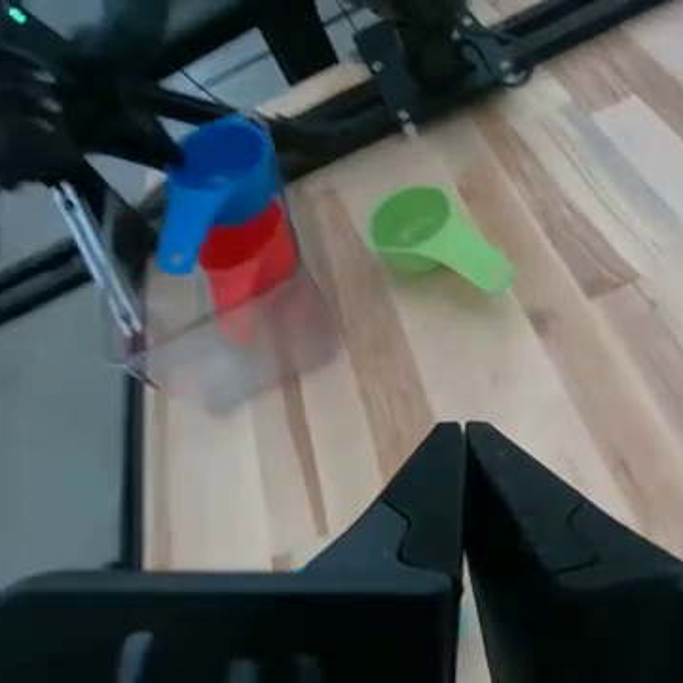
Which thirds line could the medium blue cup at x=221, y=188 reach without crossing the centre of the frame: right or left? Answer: left
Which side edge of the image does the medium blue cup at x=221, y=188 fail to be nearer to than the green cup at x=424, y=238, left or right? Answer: right
